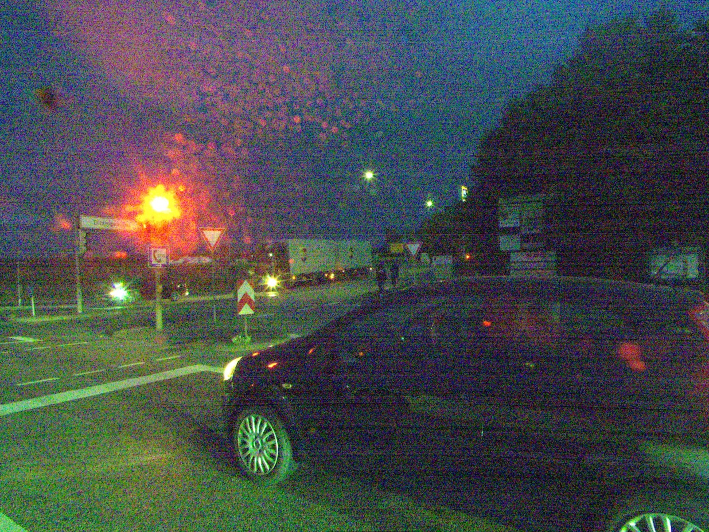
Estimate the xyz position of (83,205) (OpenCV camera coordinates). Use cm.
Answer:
(-1060, -230, 1772)

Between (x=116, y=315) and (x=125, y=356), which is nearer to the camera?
(x=125, y=356)

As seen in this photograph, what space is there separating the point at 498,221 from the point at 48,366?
22699 millimetres

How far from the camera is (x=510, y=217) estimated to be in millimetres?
24883

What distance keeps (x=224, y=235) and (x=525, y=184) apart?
17908 millimetres

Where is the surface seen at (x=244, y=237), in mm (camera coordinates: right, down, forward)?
(-3486, -870, 14137)

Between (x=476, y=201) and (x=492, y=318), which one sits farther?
(x=476, y=201)

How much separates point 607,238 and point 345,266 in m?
28.0

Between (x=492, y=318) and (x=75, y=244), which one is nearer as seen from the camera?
(x=492, y=318)

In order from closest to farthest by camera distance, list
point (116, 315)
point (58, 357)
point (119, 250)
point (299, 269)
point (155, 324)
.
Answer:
1. point (58, 357)
2. point (119, 250)
3. point (155, 324)
4. point (116, 315)
5. point (299, 269)

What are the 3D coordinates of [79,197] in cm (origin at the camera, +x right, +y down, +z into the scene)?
(-1077, -255, 1776)

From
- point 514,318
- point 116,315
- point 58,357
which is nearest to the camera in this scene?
point 514,318

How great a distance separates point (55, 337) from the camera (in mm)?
11631

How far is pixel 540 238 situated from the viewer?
83.0 feet

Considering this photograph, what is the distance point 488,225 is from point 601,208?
6.90m

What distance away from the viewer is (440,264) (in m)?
28.2

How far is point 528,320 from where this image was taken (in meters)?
2.39

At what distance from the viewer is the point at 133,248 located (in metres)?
12.0

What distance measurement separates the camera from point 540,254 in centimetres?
2398

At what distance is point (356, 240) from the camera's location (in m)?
47.7

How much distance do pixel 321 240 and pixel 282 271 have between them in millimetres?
6560

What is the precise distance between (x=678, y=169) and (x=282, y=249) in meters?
26.2

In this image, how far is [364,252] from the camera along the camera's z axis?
160 feet
